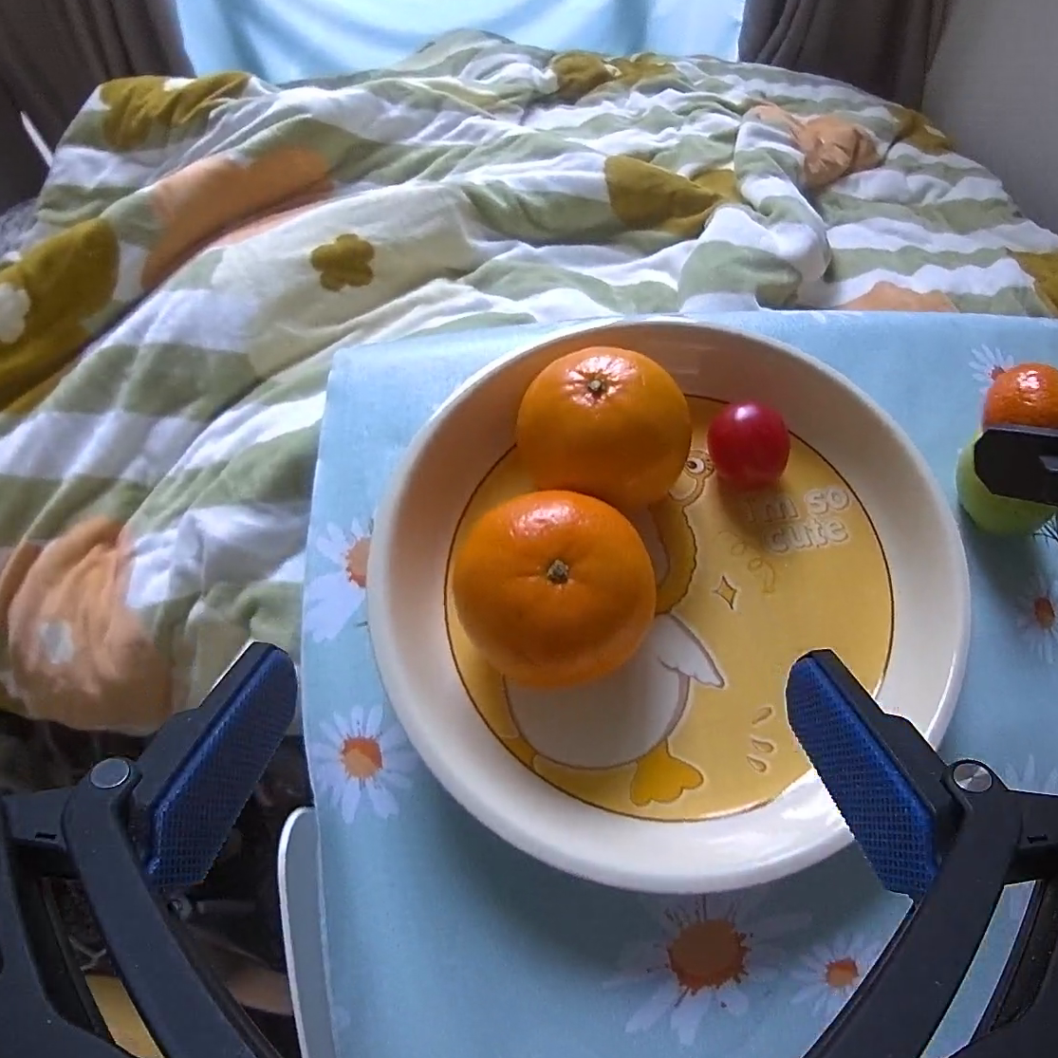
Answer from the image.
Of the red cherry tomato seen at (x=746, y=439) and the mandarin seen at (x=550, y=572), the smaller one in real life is the red cherry tomato.
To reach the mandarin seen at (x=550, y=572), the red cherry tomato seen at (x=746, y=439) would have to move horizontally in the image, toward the left.
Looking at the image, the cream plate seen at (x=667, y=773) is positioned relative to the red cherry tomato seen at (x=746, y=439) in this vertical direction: down.
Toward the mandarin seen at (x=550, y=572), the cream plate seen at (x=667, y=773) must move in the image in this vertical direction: up.
